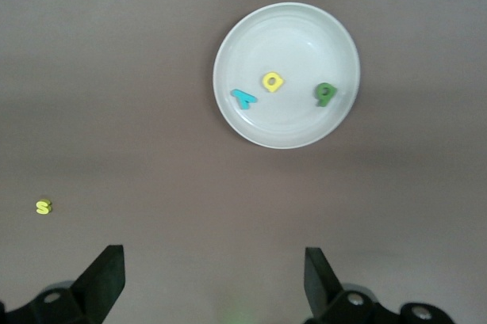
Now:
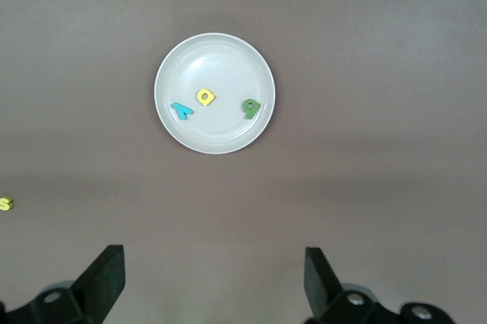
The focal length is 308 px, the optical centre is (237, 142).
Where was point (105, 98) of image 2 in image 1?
[151, 86]
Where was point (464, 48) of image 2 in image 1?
out of view
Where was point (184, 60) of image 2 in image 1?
[248, 38]
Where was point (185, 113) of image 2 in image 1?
[248, 101]
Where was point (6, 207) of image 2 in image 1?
[45, 210]
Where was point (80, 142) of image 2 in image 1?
[124, 137]
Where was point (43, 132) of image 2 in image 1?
[80, 127]
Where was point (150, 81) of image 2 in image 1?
[206, 64]
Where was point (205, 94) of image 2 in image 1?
[273, 79]
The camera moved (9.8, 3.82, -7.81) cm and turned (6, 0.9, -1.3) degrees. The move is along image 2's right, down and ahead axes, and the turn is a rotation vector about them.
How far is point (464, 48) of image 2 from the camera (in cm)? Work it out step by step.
Same point in image 1: out of view, so can't triangulate
Depth by eye: about 51.0 cm
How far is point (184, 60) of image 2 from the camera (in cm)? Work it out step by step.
Same point in image 1: (248, 38)
Lens distortion: small
Corrected for the turn = (248, 38) rotated by (-6, -0.9, 1.3) degrees = (245, 73)
Shift in x = 245 - 184 = 61 px
Pixels from centre = 245 - 237 = 8 px
Depth = (focal length * move right - pixels from centre * move ahead) / shift = (308 * 9.8 - 8 * (-7.81)) / 61 = (3018.4 - (-62.48)) / 61 = 3080.88 / 61 = 50.5 cm
